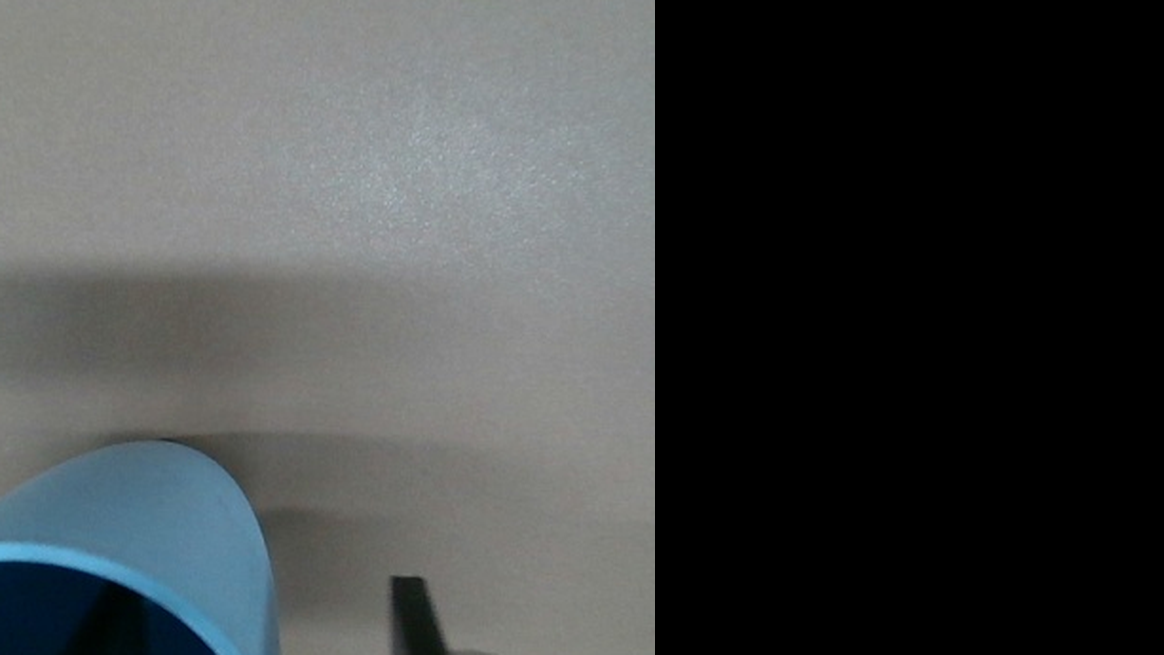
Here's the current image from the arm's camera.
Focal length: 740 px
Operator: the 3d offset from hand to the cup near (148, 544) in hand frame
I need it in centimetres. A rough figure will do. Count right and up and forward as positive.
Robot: [-2, 3, -3]
